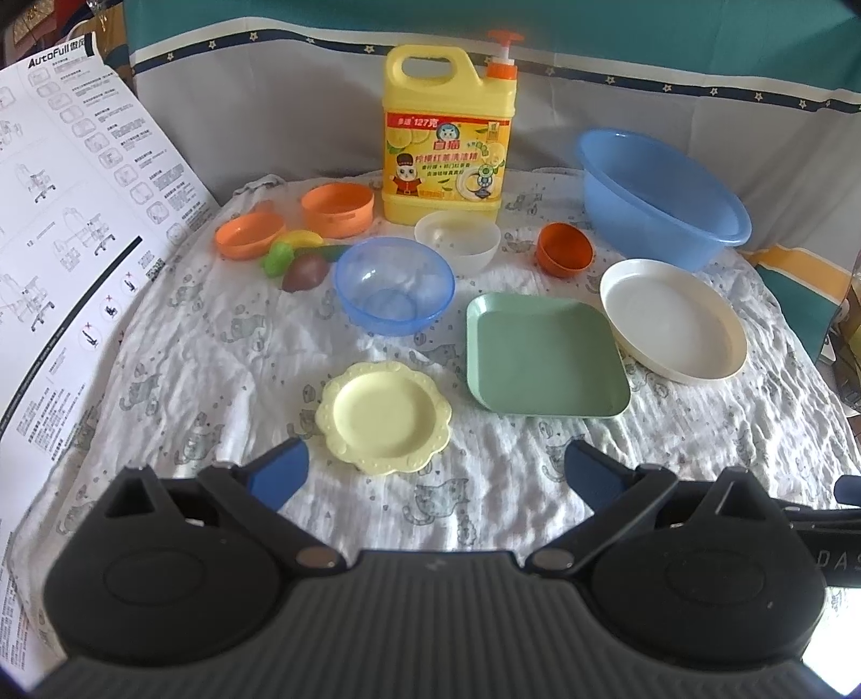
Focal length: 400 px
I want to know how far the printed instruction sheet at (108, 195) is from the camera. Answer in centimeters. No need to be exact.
Around 39 cm.

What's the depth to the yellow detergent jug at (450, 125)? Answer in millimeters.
I'd say 400 mm.

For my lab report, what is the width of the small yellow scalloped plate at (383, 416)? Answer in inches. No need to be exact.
About 4 in.

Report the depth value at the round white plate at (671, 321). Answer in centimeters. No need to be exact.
Its depth is about 40 cm.

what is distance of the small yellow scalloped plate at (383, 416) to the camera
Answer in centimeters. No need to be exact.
About 30 cm from the camera.

